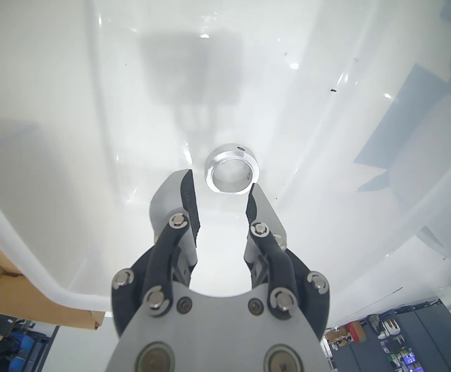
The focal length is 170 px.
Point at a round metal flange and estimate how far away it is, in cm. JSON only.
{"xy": [232, 169], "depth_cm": 16.0}
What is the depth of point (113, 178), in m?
0.162
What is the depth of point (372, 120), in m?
0.140
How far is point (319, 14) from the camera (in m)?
0.096
